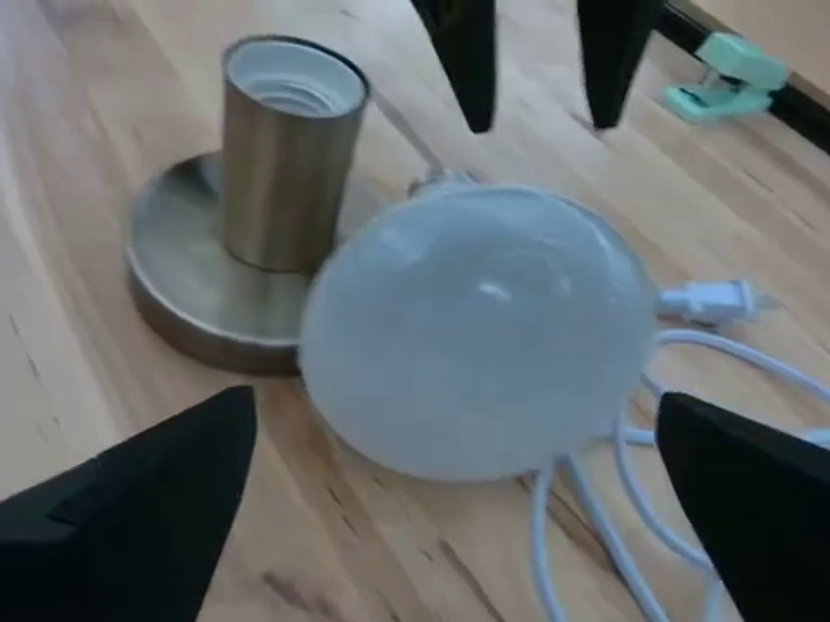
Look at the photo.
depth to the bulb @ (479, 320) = 5.6 inches
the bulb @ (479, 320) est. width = 3.7 inches
